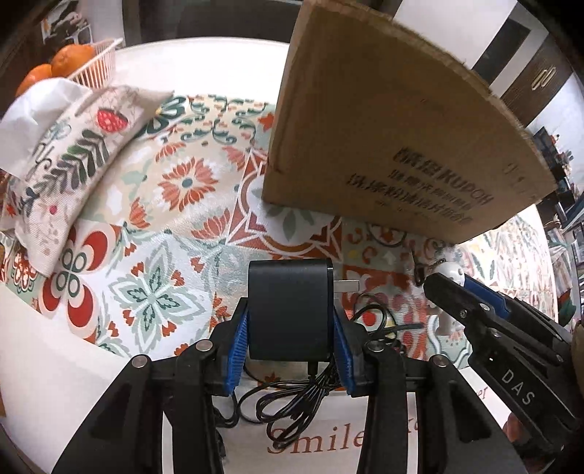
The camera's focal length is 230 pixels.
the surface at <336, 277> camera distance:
16.7 cm
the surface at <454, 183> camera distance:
11.7 cm
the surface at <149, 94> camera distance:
15.7 cm
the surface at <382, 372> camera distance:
6.1 cm
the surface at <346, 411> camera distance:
13.1 cm
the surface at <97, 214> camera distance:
14.2 cm
